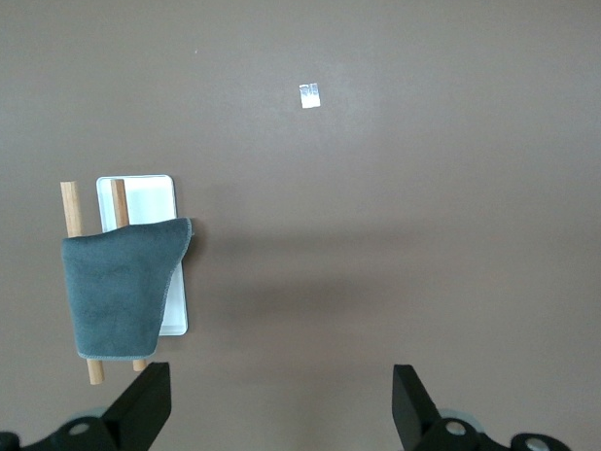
The z-distance from the camera to the cloth at [118, 294] is 0.440 m.
The Euclidean distance from the cloth at [118, 294] to the white rectangular tray at [149, 197] measures 0.153 m.
Weighing point [299, 155] against point [124, 436] for camera distance, the nearer is point [124, 436].
The white rectangular tray at [149, 197] sits 0.536 m from the camera.
